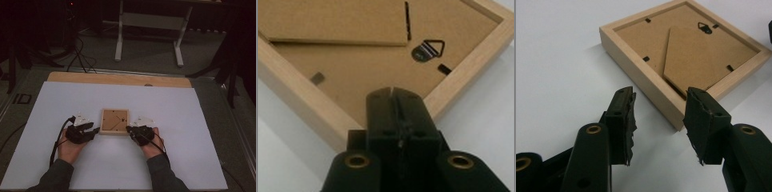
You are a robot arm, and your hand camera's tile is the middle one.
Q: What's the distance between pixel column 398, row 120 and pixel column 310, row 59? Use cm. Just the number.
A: 7.8
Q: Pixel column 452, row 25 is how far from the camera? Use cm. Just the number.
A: 16.5
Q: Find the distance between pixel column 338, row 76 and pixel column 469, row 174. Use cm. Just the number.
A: 8.5
